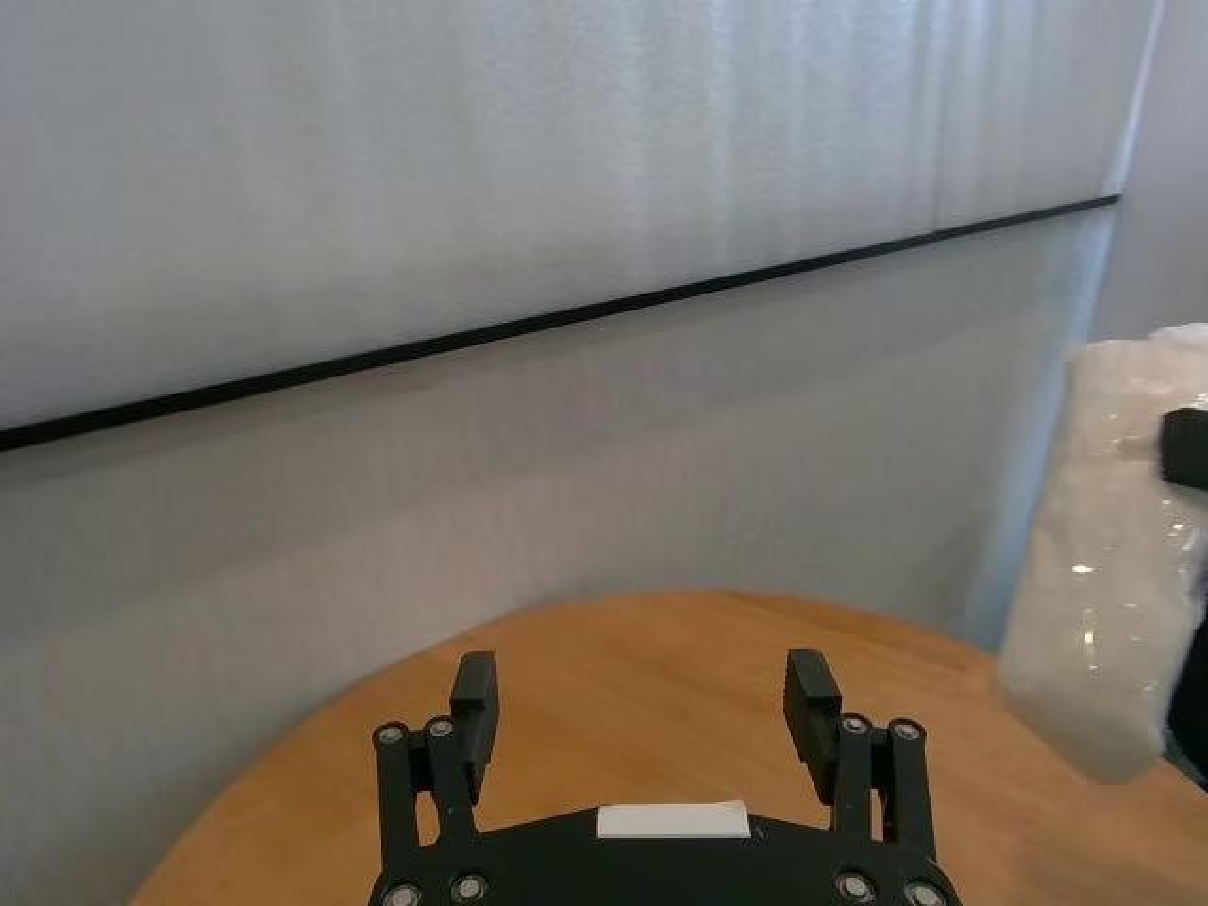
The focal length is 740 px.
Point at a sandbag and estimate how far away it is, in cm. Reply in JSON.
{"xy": [1105, 548], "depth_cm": 18.8}
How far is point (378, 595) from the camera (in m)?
0.56
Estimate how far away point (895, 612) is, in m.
1.02
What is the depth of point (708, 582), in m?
0.78
